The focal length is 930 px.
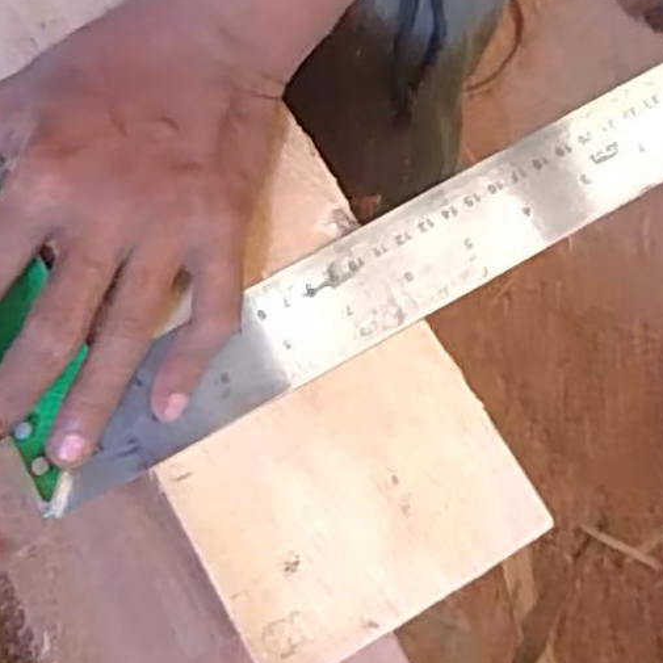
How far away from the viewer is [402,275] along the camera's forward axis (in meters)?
0.341

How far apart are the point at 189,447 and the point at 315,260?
0.268 feet

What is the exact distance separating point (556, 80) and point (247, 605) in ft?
4.231

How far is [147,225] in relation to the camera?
0.294 metres

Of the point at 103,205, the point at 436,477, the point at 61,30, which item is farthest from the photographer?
the point at 61,30

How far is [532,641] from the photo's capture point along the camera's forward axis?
1131 mm

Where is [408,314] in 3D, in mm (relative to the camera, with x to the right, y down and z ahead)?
(26, -6, 337)

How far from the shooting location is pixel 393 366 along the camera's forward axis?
331 millimetres

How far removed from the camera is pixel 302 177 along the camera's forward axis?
0.351 m

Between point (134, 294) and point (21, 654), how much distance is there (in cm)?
52.6

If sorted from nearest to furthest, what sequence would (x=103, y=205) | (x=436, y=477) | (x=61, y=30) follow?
(x=103, y=205)
(x=436, y=477)
(x=61, y=30)

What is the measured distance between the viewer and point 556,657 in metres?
1.128

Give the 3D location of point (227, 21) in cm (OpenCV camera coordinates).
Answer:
(-3.6, -10.4, 30.7)

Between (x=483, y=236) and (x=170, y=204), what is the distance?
0.386ft

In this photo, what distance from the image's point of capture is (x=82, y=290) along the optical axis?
0.927 ft

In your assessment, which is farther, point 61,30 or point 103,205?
point 61,30

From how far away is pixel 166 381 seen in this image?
0.315 m

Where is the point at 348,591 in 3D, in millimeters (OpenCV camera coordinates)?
(4, 85, 310)

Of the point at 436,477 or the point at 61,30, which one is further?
the point at 61,30

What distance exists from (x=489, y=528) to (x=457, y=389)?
0.048 metres

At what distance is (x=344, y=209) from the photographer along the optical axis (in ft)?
1.145

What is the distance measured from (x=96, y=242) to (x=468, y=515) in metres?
0.152
